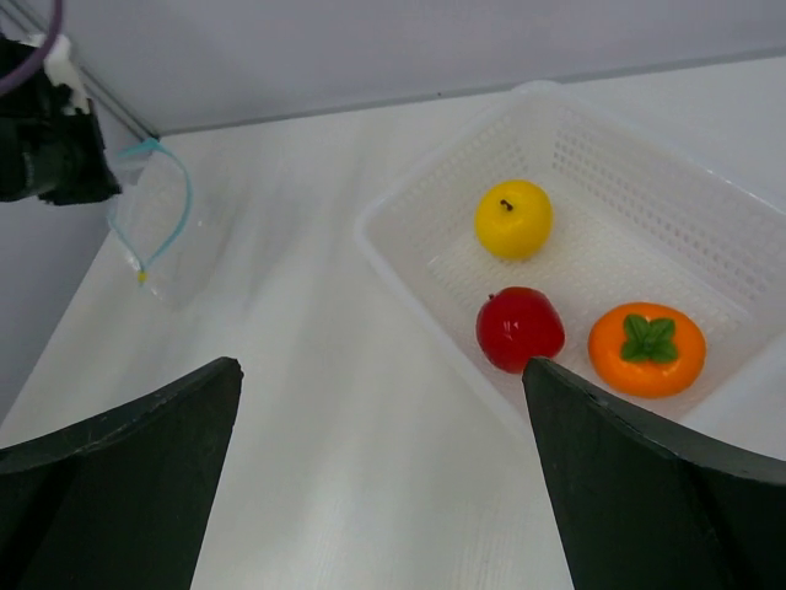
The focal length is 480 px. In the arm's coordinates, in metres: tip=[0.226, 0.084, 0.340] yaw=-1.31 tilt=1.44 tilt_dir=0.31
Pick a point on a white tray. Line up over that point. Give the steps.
White tray: at (405, 197)
Going straight down, the gripper lands at: (516, 512)
Offset right in the image ≈ -0.062 m
Offset up in the image ≈ 0.298 m
Image right, in the arm's axes = (cos(yaw), sin(yaw)) = (cos(-1.31), sin(-1.31)) = (0.258, -0.966)
Image up, in the arm's axes = (-sin(yaw), cos(yaw)) = (0.966, 0.258)
Move = offset right × image right + offset up × image up = -0.062 × (0.258, -0.966) + 0.298 × (0.966, 0.258) = (0.272, 0.137) m
Target = tip + move = (0.226, 0.084) + (0.272, 0.137) = (0.498, 0.221) m
Length of the move = √(0.272² + 0.137²) = 0.305 m
Lined up to begin with (within 0.02 m)? 0.305 ≥ 0.02, so no
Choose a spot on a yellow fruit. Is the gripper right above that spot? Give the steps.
Yellow fruit: at (513, 219)
Going straight down, the gripper lands at: (516, 512)
Offset right in the image ≈ 0.042 m
Offset up in the image ≈ 0.252 m
Image right, in the arm's axes = (cos(yaw), sin(yaw)) = (cos(-1.31), sin(-1.31)) = (0.258, -0.966)
Image up, in the arm's axes = (-sin(yaw), cos(yaw)) = (0.966, 0.258)
Move = offset right × image right + offset up × image up = 0.042 × (0.258, -0.966) + 0.252 × (0.966, 0.258) = (0.254, 0.024) m
Target = tip + move = (0.226, 0.084) + (0.254, 0.024) = (0.480, 0.108) m
Length of the move = √(0.254² + 0.024²) = 0.255 m
Lined up (within 0.02 m)? 0.255 ≥ 0.02, so no
